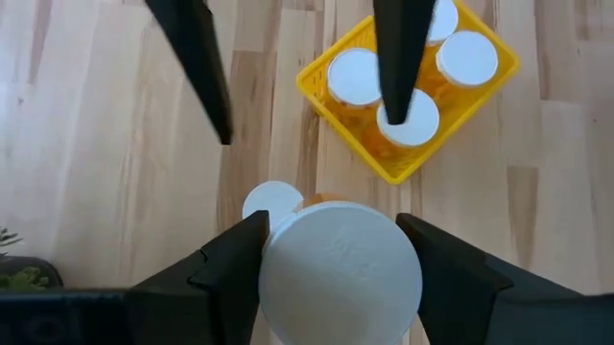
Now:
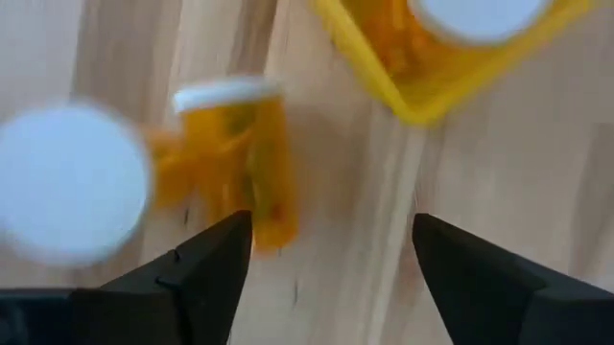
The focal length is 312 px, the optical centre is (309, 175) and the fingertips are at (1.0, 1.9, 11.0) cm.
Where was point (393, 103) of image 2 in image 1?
[385, 176]
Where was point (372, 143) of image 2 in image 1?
[380, 198]
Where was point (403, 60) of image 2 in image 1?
[387, 150]
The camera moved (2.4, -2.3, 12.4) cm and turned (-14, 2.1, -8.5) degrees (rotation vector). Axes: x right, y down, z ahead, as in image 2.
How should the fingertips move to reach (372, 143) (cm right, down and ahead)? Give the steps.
In image 1: (380, 198)
Lens distortion: small, but the point shifts too little to triangulate reliably
Depth ≈ 15.7 cm
Right of the camera = (x − centre x) × depth / focal length = (372 − 309) × 15.7 / 312 = 3.2 cm
Down from the camera = (y − centre y) × depth / focal length = (143 − 175) × 15.7 / 312 = -1.6 cm
From the fingertips = (right, down, depth) − fingertips = (3.2, -1.6, 15.7) − (1.0, 1.9, 11.0) = (2.2, -3.5, 4.7) cm
Between the fingers? no
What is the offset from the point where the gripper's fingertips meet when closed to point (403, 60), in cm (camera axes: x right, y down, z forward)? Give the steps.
In image 1: (387, 150)
Lens distortion: small, but the point shifts too little to triangulate reliably
Depth ≈ 14.6 cm
Right of the camera = (x − centre x) × depth / focal length = (403 − 309) × 14.6 / 312 = 4.4 cm
Down from the camera = (y − centre y) × depth / focal length = (60 − 175) × 14.6 / 312 = -5.4 cm
From the fingertips = (right, down, depth) − fingertips = (4.4, -5.4, 14.6) − (1.0, 1.9, 11.0) = (3.4, -7.3, 3.6) cm
Between the fingers? no
